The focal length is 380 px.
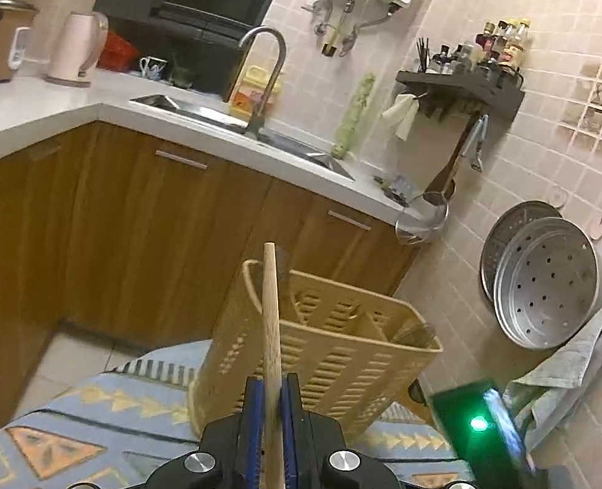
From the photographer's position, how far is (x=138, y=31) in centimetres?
129.9

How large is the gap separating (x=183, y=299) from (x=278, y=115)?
841 mm

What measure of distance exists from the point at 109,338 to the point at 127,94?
0.838 m

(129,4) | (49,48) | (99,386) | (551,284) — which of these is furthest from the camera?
(129,4)

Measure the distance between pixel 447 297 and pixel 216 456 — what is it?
1.017 m

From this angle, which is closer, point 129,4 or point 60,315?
point 60,315

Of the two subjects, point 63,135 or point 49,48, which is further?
point 49,48

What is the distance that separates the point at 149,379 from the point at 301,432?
28.2 cm

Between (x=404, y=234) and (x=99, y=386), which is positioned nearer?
(x=99, y=386)

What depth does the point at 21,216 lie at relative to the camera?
635 mm

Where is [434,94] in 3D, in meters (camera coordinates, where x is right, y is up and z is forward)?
(0.464, 0.527, 1.191)

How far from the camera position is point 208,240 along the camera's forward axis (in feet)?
3.538

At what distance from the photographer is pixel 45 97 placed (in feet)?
2.340

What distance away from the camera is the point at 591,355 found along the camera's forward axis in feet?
1.541

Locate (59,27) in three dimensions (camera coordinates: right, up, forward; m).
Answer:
(-0.823, 0.814, 0.986)

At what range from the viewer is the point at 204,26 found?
1.345 m

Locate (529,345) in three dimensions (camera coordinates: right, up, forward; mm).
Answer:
(447, -177, 620)

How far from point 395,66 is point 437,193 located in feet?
2.485

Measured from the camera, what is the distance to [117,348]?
1.204 meters

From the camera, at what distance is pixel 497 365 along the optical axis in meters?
0.739

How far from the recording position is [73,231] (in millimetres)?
997

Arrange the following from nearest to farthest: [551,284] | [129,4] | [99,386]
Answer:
[99,386] → [551,284] → [129,4]

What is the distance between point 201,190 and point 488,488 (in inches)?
38.36
